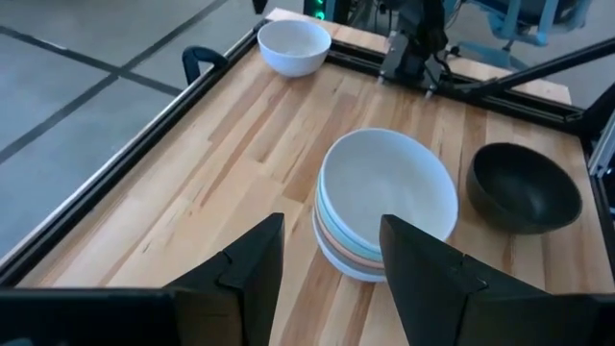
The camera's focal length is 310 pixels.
Query: What's the additional depth of the black bowl seen at (523,186) compared with the spot at pixel (35,237)? Roughly is fine.
Result: The black bowl seen at (523,186) is farther by 0.10 meters.
Query: Distance of the spot at pixel (81,35) from the lens? Roughly is fine.
Result: That's 2.27 meters.
Query: Am I right that the spot at pixel (283,24) is closer to the camera than the spot at pixel (233,280), or not?
Result: No
